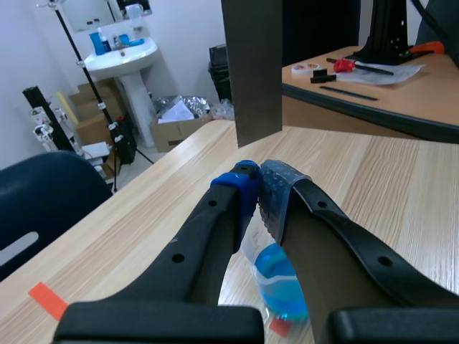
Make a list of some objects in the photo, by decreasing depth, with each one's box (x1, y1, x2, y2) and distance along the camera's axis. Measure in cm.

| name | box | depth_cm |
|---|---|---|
| black trash bin | [209, 44, 232, 101] | 227.9 |
| cardboard box | [151, 115, 212, 153] | 223.6 |
| white plastic pitcher | [126, 4, 143, 28] | 223.5 |
| cardboard box | [70, 80, 126, 120] | 223.4 |
| cardboard box | [76, 114, 112, 145] | 215.3 |
| white pedestal sink | [85, 38, 158, 148] | 212.0 |
| black tripod stand | [37, 0, 154, 192] | 206.9 |
| tape roll | [291, 63, 321, 75] | 94.4 |
| black monitor stand | [348, 0, 428, 65] | 85.0 |
| dark blue chair | [0, 151, 112, 281] | 60.4 |
| red tape strip | [29, 282, 68, 321] | 36.8 |
| red tape strip | [269, 318, 293, 338] | 29.2 |

